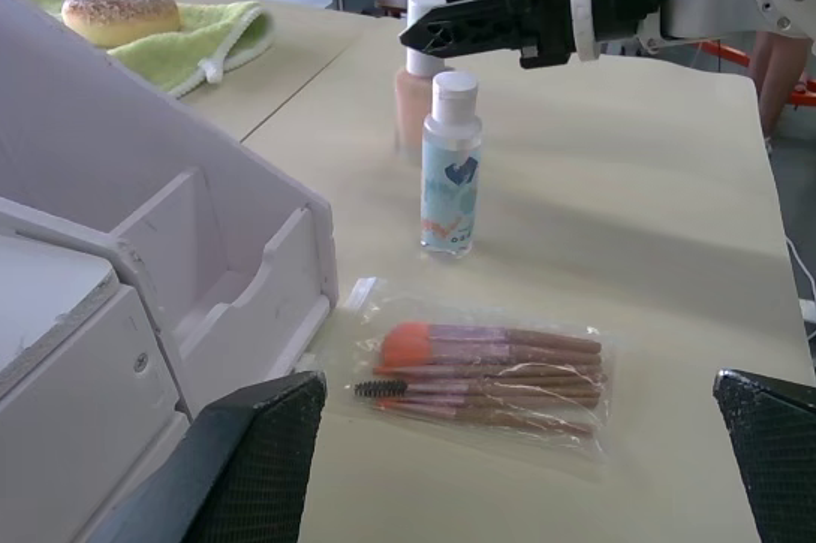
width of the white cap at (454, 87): 2.1 centimeters.
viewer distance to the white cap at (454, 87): 27.9 centimeters.
